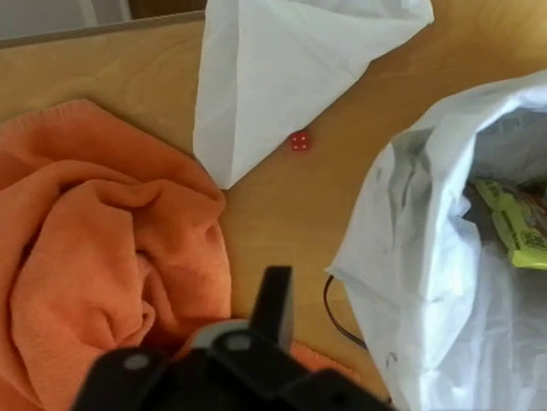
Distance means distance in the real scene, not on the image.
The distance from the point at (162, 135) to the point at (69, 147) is 77 millimetres.
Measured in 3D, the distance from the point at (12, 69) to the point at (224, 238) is 222 millimetres.
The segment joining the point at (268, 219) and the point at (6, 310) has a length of 216 millimetres.
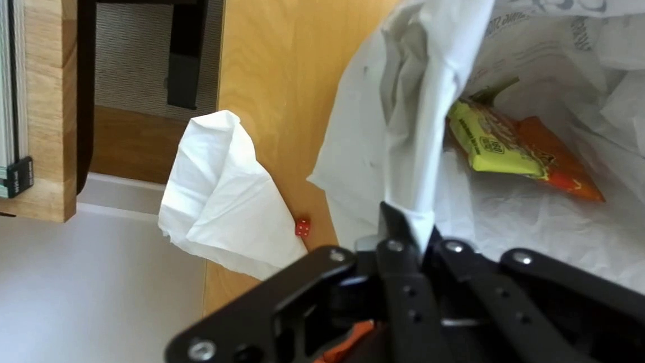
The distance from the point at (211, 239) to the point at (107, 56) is 882 millimetres.
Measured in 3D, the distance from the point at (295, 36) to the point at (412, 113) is 275 millimetres.
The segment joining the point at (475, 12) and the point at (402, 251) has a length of 81 millimetres.
